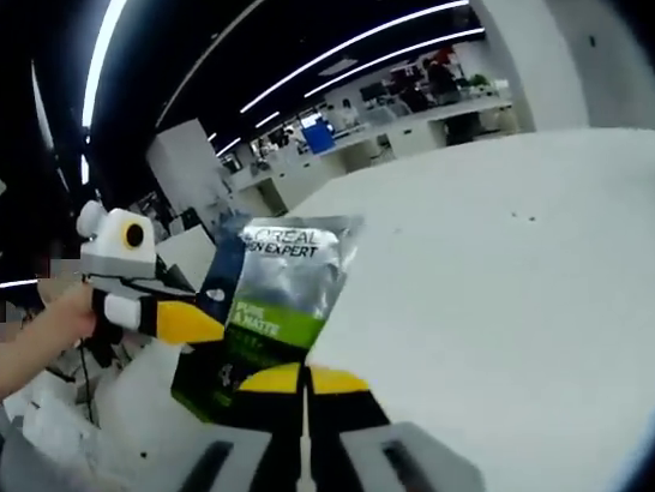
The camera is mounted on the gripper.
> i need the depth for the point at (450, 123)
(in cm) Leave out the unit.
227
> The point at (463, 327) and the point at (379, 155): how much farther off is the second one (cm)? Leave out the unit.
325
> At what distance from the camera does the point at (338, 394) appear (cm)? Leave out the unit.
8
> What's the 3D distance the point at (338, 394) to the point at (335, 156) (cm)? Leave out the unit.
287
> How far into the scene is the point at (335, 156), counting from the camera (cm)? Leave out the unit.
274
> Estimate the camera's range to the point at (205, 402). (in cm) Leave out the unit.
14
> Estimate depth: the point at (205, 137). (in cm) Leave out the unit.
402
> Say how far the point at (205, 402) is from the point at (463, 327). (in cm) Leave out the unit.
23
